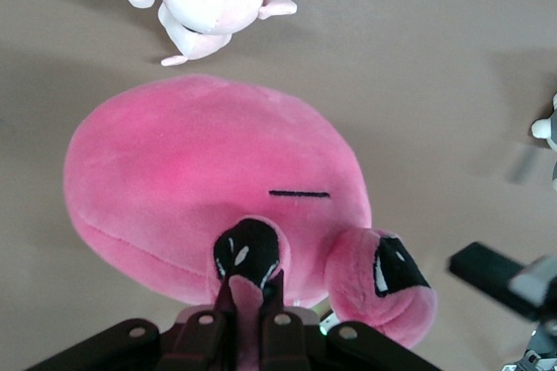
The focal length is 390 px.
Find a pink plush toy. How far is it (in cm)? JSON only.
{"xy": [204, 180], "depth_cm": 18.9}
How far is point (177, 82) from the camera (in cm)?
21.1
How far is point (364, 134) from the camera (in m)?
0.676
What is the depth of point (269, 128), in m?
0.202
